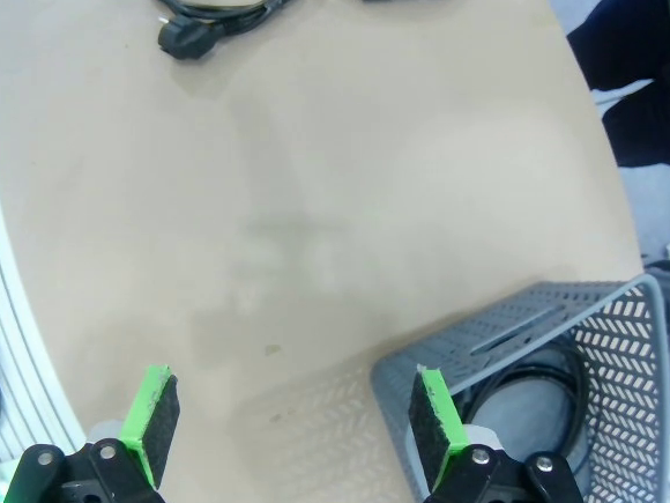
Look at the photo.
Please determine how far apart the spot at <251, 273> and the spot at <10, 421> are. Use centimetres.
28.1 centimetres
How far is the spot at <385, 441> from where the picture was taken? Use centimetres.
34.3 centimetres
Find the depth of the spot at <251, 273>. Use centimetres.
32.6 centimetres
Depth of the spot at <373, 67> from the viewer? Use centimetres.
34.2 centimetres
